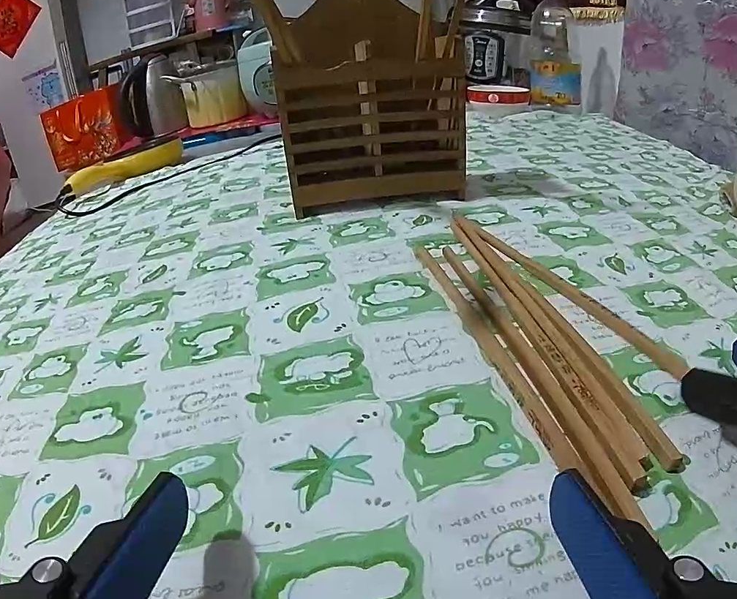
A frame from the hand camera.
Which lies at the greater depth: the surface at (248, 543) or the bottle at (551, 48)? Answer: The bottle at (551, 48).
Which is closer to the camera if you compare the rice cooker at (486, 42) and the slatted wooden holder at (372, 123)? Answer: The slatted wooden holder.
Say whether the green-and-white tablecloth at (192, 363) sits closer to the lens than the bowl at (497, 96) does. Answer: Yes.
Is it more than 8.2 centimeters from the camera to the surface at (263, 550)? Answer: Yes.
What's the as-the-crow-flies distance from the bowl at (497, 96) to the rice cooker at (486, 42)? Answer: 27.8 centimeters.
